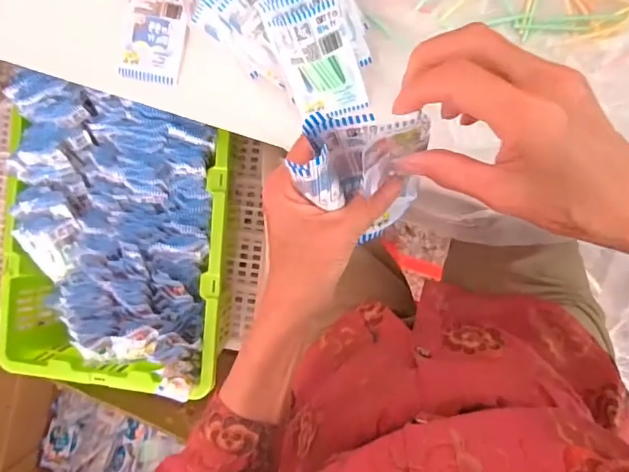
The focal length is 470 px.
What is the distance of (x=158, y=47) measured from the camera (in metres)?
0.48

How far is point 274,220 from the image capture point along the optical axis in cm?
30.4

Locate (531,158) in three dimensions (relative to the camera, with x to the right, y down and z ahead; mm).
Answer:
(99, -35, 210)

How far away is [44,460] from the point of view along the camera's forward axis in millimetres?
1151

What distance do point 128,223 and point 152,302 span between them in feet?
0.42

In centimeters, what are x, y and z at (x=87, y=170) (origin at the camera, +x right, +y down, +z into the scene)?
(-35.3, -10.4, 74.4)

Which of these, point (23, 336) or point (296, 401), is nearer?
point (296, 401)

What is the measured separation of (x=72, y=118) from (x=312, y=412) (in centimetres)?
56.3

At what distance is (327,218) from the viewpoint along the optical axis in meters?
0.30

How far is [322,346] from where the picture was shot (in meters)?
0.55

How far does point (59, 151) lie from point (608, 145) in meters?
0.73

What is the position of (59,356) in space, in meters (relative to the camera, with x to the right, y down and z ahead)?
(-0.417, 0.196, 0.798)

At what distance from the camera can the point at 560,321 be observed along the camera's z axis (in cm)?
48.4

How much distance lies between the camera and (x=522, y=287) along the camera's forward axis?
0.52 m

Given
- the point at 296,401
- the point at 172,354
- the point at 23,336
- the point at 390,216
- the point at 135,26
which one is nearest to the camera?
the point at 390,216

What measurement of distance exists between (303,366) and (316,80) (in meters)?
0.32

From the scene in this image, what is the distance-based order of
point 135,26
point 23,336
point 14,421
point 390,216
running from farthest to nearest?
point 14,421 → point 23,336 → point 135,26 → point 390,216

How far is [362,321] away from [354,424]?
163 millimetres

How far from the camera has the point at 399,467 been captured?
28.0 cm

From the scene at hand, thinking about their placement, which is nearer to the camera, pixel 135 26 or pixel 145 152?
pixel 135 26

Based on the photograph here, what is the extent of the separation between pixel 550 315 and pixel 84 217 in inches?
26.35

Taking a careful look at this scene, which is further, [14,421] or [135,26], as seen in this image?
[14,421]

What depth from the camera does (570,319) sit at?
0.48m
